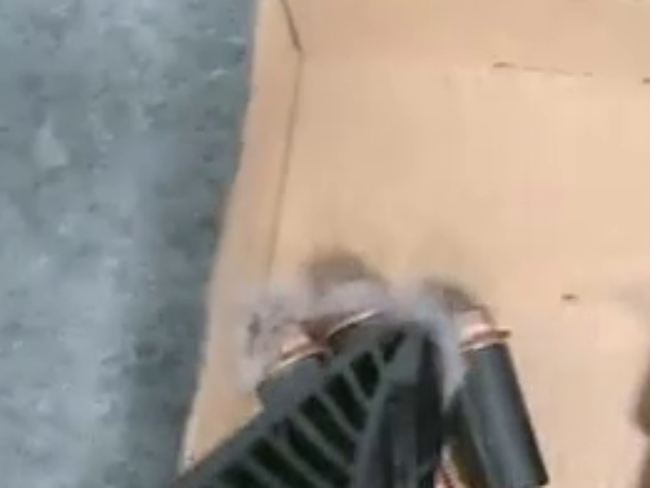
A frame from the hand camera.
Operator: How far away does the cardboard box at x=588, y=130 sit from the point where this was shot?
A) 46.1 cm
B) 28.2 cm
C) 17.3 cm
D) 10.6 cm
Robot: B
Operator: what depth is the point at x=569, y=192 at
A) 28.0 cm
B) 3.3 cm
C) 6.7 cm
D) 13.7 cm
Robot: A
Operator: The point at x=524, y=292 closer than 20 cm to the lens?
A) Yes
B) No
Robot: B
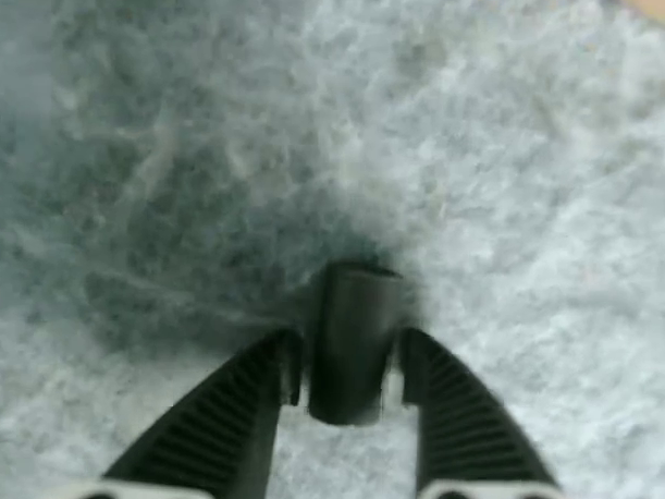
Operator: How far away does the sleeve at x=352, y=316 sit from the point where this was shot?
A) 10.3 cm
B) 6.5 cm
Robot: A
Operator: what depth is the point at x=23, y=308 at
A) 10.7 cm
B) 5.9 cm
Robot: A
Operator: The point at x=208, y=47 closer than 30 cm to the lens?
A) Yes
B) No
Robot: A
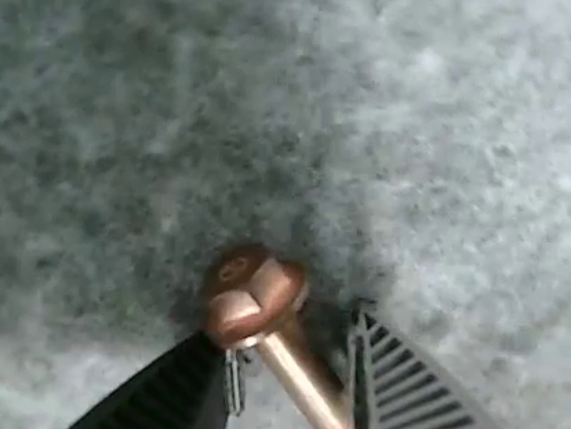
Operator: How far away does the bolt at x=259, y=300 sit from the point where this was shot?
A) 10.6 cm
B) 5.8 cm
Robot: A
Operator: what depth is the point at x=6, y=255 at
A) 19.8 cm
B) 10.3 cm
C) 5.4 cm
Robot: B
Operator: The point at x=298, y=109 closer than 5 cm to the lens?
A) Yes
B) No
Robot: B
